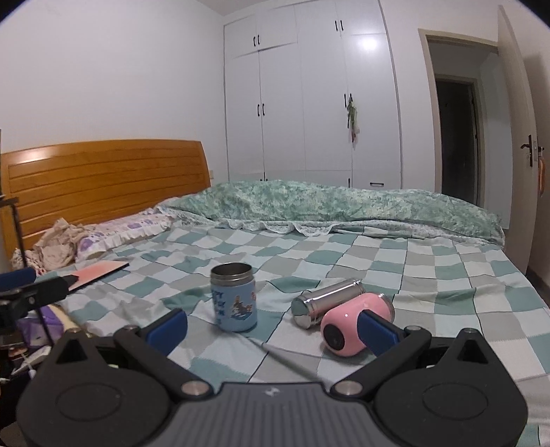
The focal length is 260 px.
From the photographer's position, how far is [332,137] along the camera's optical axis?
7.229 feet

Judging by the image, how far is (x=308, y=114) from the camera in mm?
2252

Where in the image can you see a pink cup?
(353, 324)

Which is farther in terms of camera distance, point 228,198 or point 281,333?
point 228,198

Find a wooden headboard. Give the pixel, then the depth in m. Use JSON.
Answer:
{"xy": [104, 179], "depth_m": 1.379}

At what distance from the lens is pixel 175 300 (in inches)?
21.33

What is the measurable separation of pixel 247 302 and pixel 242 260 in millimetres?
376

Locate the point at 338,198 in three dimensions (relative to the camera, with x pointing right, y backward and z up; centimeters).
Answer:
(29.7, -119.8, 12.1)

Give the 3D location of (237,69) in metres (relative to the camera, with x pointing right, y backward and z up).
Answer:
(-0.394, -2.444, 1.665)

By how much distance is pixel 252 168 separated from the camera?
2.62m

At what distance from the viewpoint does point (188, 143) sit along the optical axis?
2.12 metres

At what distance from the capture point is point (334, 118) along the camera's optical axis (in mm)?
2158

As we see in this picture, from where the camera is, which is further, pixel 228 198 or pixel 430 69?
pixel 430 69

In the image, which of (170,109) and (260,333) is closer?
(260,333)

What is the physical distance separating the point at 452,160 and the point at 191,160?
3.36 meters

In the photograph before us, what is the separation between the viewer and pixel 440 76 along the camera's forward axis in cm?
250.4

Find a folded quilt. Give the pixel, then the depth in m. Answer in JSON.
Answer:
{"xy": [343, 203], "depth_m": 1.156}

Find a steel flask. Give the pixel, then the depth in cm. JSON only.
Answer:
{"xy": [325, 302], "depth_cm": 44.8}

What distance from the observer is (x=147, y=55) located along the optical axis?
162.6cm

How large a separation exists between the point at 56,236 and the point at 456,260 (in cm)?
158.9

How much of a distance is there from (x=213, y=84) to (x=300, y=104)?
947 mm
